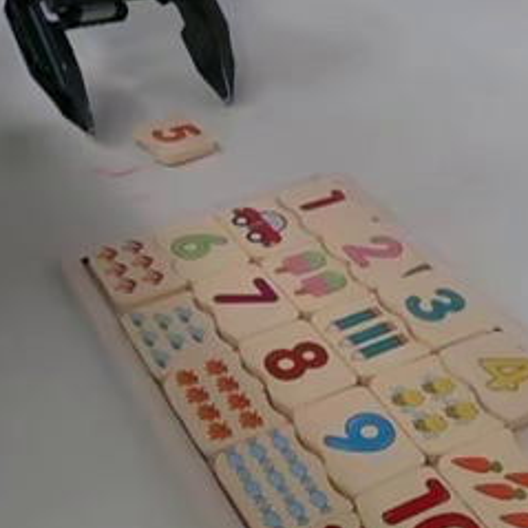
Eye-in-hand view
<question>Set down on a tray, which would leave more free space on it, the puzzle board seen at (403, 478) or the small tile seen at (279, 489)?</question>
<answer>the small tile</answer>
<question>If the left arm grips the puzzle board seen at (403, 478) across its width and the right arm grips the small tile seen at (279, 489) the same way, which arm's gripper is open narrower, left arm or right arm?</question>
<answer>right arm</answer>
